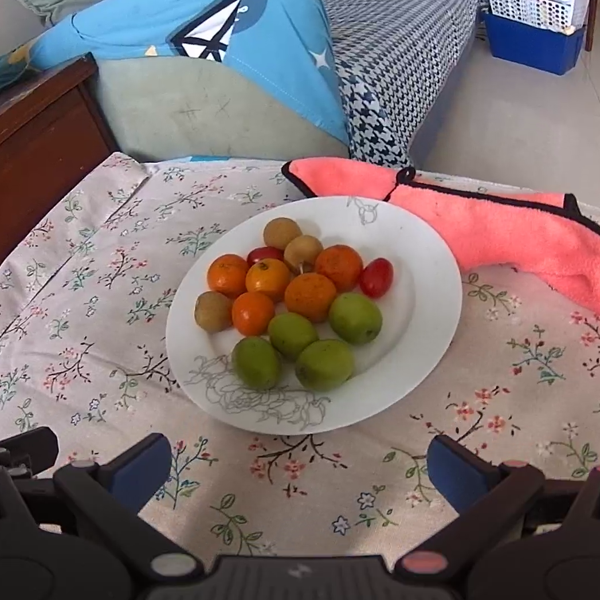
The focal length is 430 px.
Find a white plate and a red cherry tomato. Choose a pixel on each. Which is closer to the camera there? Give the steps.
White plate: pixel (420, 309), depth ≈ 25.9 cm
Red cherry tomato: pixel (267, 252), depth ≈ 30.7 cm
Depths: 25.9 < 30.7
Closer: white plate
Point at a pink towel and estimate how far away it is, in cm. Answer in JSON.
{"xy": [541, 234], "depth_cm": 24.1}
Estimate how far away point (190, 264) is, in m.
0.359
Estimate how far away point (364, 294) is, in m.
0.274
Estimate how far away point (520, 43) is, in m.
1.160
